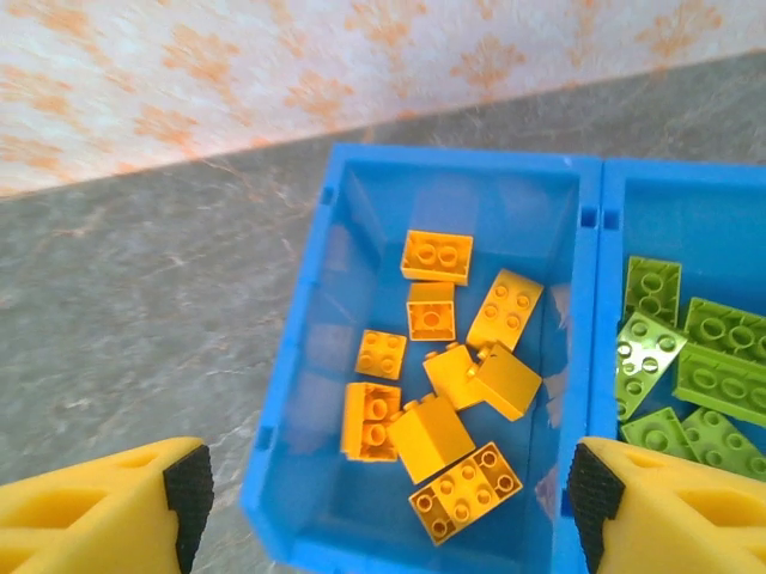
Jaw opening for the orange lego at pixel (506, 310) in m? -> 0.032 metres
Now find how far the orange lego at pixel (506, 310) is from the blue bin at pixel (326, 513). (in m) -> 0.179 metres
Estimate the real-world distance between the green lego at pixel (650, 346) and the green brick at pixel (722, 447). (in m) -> 0.076 metres
